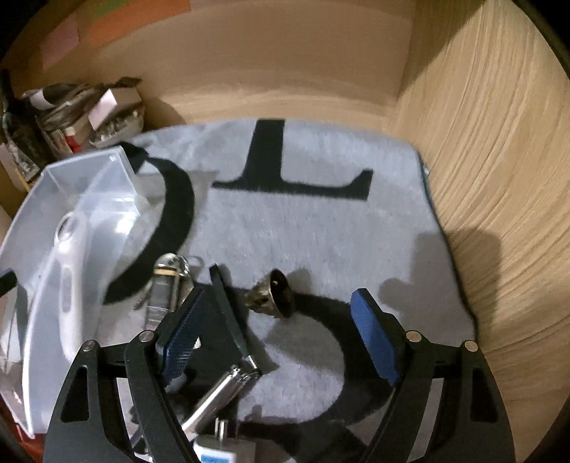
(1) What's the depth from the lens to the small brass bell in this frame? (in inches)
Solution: about 5.5 in
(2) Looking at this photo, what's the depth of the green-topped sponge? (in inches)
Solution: I can't find the green-topped sponge in this picture.
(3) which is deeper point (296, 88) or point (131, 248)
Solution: point (296, 88)
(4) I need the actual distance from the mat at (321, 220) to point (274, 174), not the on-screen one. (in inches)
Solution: about 3.0 in
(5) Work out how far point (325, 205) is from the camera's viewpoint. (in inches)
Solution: about 8.2 in
